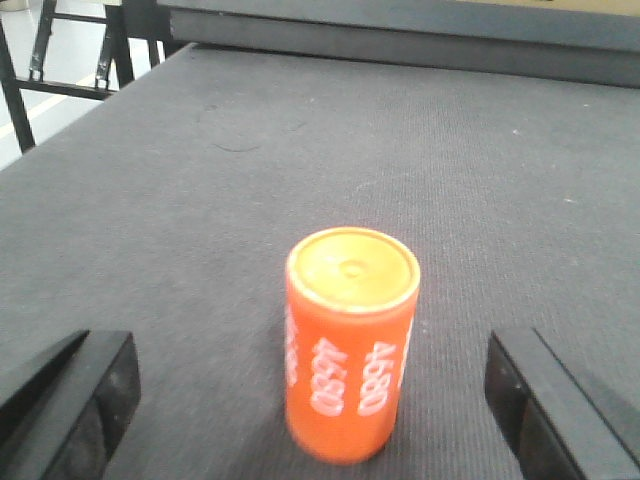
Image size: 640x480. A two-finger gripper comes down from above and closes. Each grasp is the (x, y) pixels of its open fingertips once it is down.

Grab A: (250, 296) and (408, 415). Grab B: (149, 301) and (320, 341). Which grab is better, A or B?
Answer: A

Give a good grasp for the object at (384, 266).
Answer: [[255, 313], [436, 343]]

